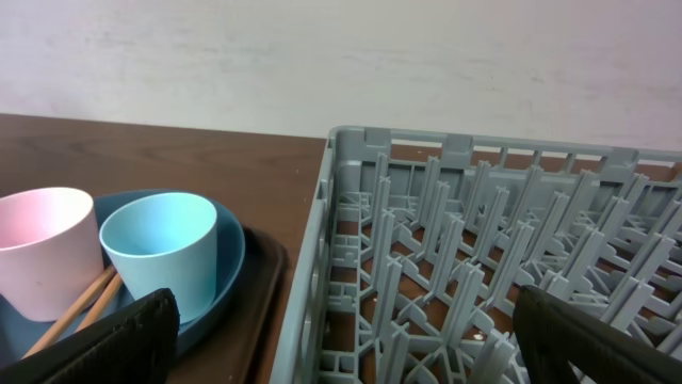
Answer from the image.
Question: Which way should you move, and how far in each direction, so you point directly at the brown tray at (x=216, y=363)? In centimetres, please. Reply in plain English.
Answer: Before approaching the brown tray at (x=216, y=363), the arm must first move 8.7cm to the left and 14.3cm down.

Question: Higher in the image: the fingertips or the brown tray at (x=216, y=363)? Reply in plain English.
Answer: In the image, the fingertips appear higher than the brown tray at (x=216, y=363).

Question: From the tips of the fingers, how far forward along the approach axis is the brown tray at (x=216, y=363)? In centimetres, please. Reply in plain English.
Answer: For the fingertips to be even with the brown tray at (x=216, y=363), the arm must advance 10.0cm.

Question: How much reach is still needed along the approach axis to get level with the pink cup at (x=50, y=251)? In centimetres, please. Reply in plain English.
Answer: Counting only the direction the gripper points, the pink cup at (x=50, y=251) is ahead of the jaw tips by 11.7cm.

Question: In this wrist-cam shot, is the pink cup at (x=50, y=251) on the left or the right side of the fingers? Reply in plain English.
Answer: Relative to my fingers, the pink cup at (x=50, y=251) is on my left.

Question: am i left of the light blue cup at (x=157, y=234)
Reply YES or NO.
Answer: NO

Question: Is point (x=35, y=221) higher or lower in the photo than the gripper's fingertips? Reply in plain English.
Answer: In the photo, point (x=35, y=221) appears higher than the gripper's fingertips.

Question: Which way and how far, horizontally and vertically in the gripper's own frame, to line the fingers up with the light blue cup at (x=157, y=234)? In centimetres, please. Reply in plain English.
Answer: Aligning the claw with the light blue cup at (x=157, y=234) in the gripper's frame takes 14.7cm to the left and 7.6cm down.

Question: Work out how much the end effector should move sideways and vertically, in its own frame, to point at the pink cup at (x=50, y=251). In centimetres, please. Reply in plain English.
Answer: To line the gripper up with the pink cup at (x=50, y=251) in its own frame, it should move 19.1cm to the left and 6.0cm down.

